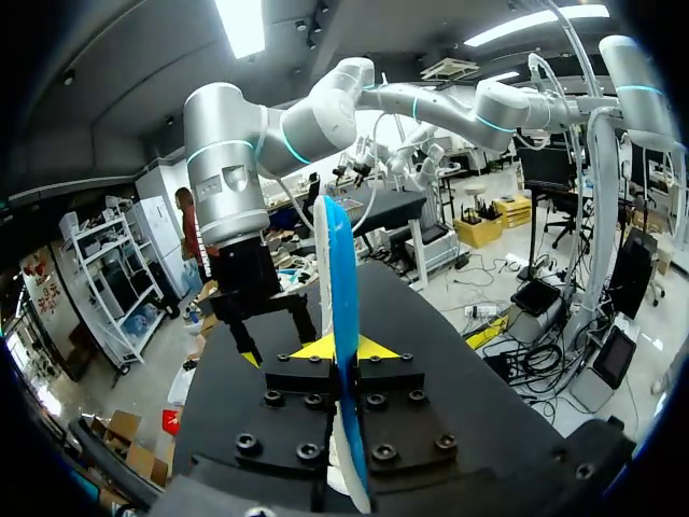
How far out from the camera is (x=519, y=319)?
83.6cm

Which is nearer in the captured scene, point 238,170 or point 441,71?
point 238,170

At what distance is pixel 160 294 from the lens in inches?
102.83

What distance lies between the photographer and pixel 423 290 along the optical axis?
1.792 m

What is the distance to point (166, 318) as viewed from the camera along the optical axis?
2683mm

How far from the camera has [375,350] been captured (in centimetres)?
9.3

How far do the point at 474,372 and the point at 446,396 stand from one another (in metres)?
0.070

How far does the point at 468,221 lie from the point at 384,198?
1054 millimetres

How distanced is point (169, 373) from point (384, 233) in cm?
271.3

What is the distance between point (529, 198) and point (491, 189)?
1468mm

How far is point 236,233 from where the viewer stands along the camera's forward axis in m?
0.244

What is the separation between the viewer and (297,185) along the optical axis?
175.87 inches

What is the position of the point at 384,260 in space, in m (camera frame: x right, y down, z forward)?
(0.376, 0.075, 2.227)

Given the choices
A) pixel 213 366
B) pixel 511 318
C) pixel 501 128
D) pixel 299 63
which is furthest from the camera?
pixel 299 63

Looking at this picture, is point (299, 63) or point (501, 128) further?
point (299, 63)

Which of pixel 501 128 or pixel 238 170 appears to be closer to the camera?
pixel 238 170

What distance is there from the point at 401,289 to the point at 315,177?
351.3 cm

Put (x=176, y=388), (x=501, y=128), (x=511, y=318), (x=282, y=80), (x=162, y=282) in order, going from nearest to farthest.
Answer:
1. (x=501, y=128)
2. (x=511, y=318)
3. (x=176, y=388)
4. (x=162, y=282)
5. (x=282, y=80)

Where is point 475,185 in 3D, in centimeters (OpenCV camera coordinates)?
(177.0, -91.9, 268.6)

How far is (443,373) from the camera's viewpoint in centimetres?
34.1

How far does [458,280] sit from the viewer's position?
1744mm

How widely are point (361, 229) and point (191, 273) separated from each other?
3363 mm

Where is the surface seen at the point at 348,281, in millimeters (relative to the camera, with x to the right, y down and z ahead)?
(1, 11, 88)
